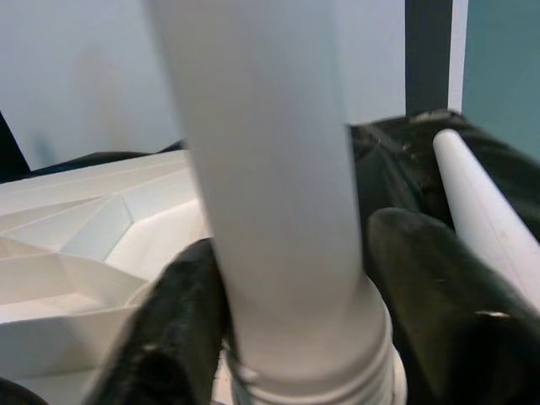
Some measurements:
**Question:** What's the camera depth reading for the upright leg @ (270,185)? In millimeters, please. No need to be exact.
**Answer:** 64 mm

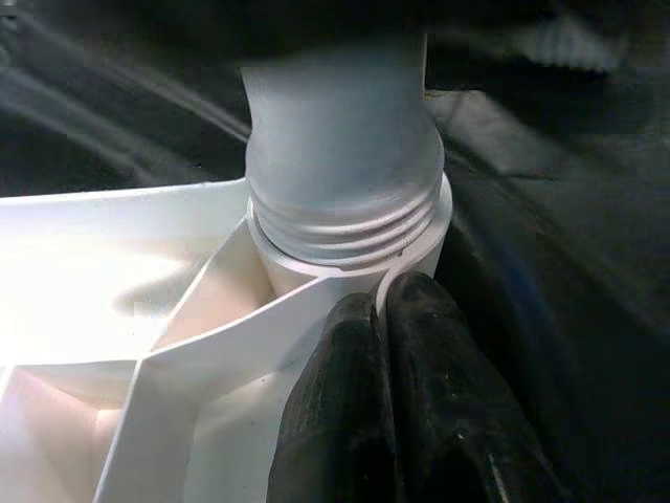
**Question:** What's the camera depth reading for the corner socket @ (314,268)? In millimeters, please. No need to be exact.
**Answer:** 98 mm

